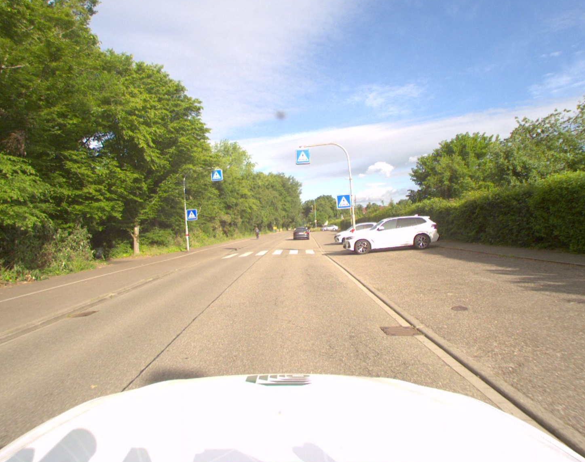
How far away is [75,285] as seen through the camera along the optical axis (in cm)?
1289

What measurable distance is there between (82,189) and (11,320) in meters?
12.8

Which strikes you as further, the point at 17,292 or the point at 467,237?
the point at 467,237

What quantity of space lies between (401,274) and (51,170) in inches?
612

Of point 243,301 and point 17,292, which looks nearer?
point 243,301

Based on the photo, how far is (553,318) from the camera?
5970 millimetres

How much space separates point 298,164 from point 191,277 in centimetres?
1026

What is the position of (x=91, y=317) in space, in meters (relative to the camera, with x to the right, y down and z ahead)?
(-4.39, 1.84, 8.32)

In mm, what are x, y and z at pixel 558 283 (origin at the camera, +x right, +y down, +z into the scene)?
(5488, 1076, 8452)

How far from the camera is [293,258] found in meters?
20.5

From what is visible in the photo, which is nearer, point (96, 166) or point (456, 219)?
point (96, 166)

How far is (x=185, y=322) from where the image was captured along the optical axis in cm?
683

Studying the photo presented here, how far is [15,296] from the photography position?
10903 mm

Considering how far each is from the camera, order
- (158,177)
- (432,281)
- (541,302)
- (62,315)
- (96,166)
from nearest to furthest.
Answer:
(541,302) < (62,315) < (432,281) < (96,166) < (158,177)

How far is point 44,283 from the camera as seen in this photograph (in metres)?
13.6

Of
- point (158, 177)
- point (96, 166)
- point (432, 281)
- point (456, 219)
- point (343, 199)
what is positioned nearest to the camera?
point (432, 281)

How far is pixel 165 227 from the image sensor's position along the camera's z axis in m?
32.9

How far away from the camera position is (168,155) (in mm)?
25410

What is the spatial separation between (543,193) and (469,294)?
782cm

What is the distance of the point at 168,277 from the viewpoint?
49.6 feet

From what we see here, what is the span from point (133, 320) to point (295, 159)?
16.1 metres

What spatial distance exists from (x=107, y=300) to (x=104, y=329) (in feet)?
11.8

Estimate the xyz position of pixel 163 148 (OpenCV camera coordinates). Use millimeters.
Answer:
(-9095, -5695, 27020)
